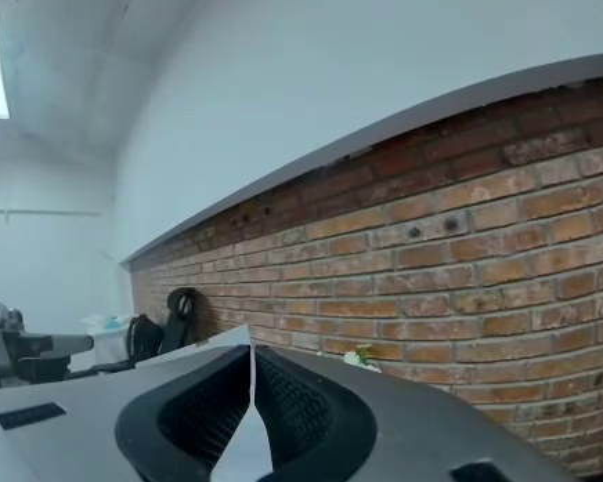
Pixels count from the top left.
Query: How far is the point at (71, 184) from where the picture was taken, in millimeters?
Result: Approximately 1659 millimeters
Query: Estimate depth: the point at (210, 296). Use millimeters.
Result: Approximately 973 millimeters
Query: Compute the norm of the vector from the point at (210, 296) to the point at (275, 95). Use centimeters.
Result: Approximately 92.5 centimeters
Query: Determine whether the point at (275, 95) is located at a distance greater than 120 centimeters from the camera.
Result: No
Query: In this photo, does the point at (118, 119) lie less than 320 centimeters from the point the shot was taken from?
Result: Yes
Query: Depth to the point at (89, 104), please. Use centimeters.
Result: Approximately 127.5 centimeters
